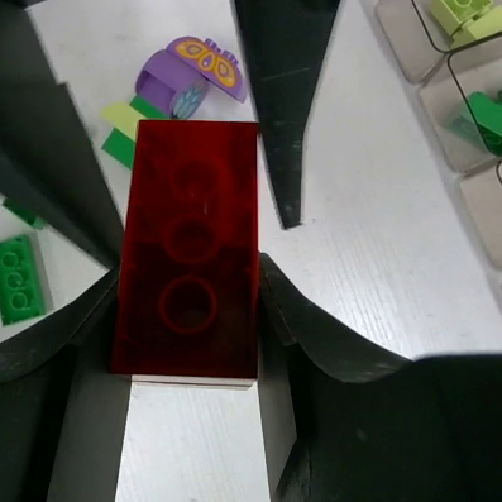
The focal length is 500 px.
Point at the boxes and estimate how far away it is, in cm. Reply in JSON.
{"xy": [400, 9], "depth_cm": 36.4}
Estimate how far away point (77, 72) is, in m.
0.41
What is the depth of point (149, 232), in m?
0.12
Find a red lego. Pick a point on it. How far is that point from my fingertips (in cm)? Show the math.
Where the fingertips would meet: pixel (194, 267), depth ≈ 14.9 cm
Red lego: pixel (191, 262), depth ≈ 11.7 cm
Forward = object depth - fingertip depth = 11.7 - 14.9 = -3.2 cm
Right of the fingertips ≈ 0.0 cm
Down from the fingertips ≈ -0.5 cm
Straight-line distance = √(forward² + right² + down²) = √((-3.2)² + 0.0² + (-0.5)²) = 3.2 cm
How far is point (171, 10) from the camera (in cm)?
41.3
